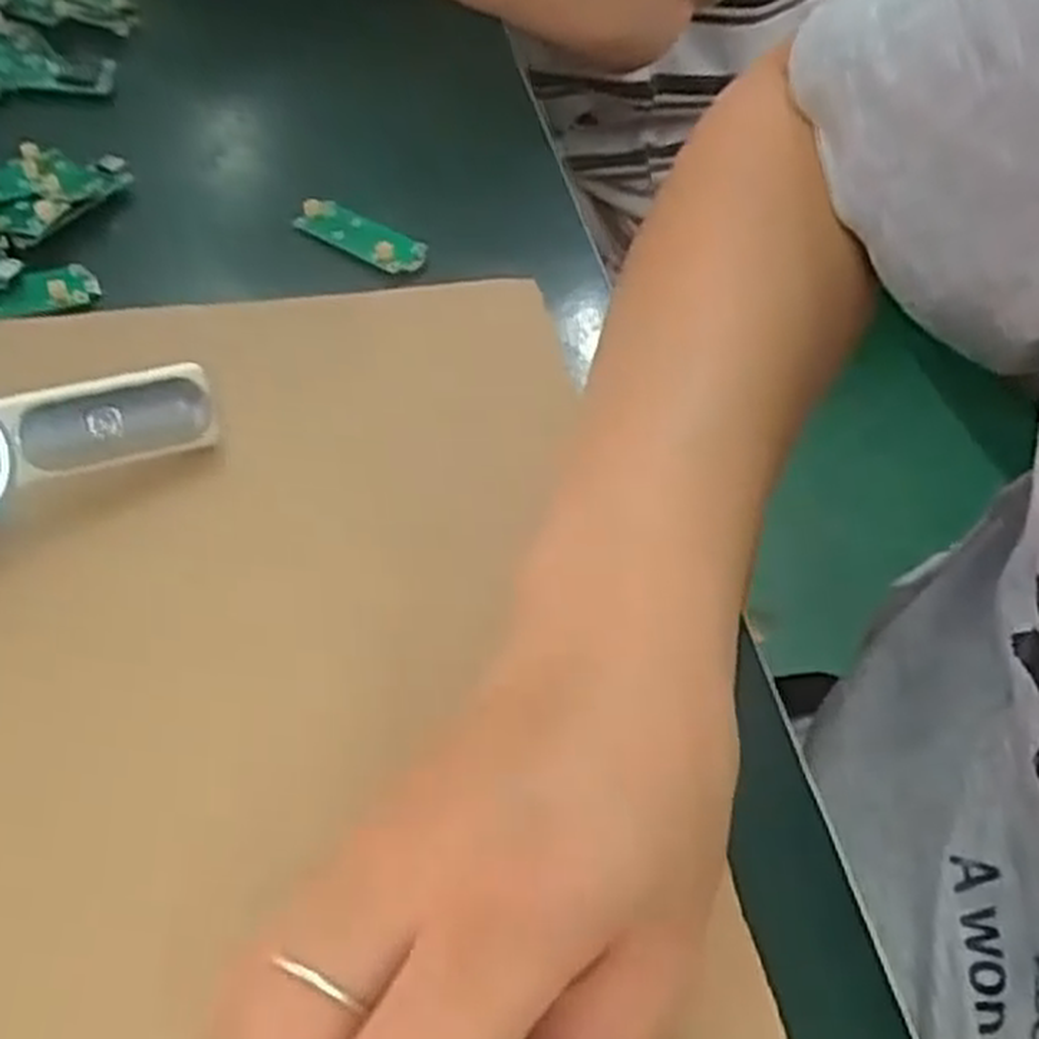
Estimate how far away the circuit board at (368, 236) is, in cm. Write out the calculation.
Opposite edges: (301, 209), (423, 266)
True size ≈ 4.9 cm
Size in pixels = sqrt((423 - 301)^2 + (266 - 209)^2) = 135 px
Focal length ≈ 1060 px
Depth = focal length * true size / size in pixels = 1060 * 4.9 / 135 = 38.5 cm
